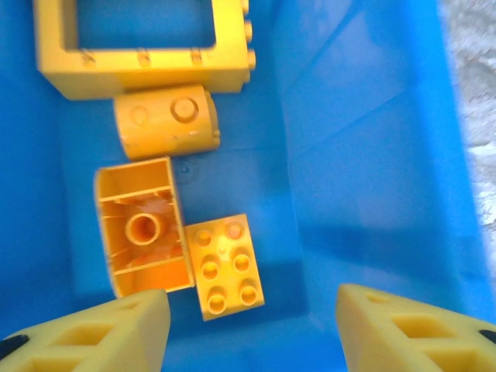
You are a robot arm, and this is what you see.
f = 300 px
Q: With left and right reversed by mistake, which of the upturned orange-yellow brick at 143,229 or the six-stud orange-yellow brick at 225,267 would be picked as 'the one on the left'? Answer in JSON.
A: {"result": "the six-stud orange-yellow brick"}
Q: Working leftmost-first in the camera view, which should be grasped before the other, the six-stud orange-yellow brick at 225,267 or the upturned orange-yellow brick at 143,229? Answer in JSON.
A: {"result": "the upturned orange-yellow brick"}
